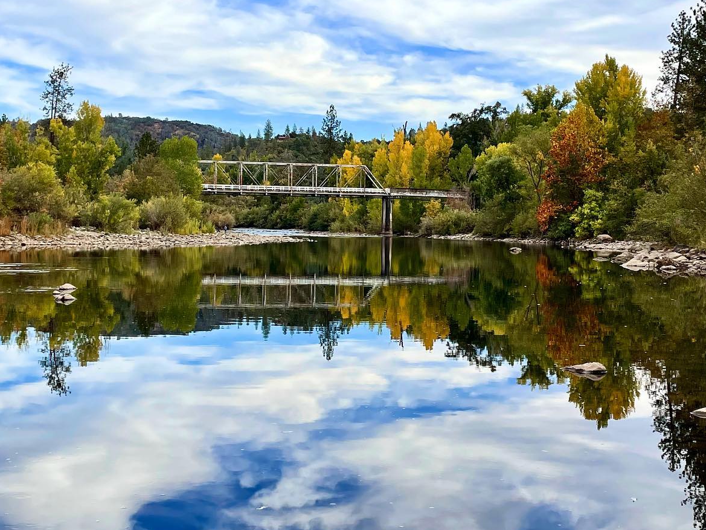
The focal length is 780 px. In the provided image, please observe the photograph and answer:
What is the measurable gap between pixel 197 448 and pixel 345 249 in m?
48.6

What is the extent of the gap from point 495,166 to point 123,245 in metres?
37.9

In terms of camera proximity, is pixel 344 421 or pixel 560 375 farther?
pixel 560 375

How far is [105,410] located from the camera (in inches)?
342

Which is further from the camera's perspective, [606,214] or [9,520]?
[606,214]

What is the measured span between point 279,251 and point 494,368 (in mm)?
38960

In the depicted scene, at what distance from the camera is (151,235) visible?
177ft

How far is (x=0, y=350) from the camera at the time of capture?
39.8 feet

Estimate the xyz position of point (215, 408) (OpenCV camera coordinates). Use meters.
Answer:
(-1.57, 1.64, 8.84)

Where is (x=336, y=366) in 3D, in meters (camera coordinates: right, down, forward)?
(-0.25, 1.52, 11.69)

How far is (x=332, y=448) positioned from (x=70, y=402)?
3476 mm

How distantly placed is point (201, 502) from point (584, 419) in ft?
15.3

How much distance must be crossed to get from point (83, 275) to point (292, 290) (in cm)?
680

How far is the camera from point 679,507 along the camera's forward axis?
239 inches

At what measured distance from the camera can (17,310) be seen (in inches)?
641

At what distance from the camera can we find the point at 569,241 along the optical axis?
57587mm

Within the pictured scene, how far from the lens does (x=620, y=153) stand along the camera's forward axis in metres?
56.2

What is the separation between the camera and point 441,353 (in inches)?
509

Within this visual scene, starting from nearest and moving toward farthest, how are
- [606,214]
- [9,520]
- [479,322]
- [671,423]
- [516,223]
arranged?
[9,520], [671,423], [479,322], [606,214], [516,223]

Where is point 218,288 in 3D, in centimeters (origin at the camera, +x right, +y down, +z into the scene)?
(-413, 72, 2389)

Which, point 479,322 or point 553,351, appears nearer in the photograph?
point 553,351

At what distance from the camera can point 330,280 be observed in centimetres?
2898

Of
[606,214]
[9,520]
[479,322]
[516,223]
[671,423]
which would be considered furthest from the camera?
[516,223]
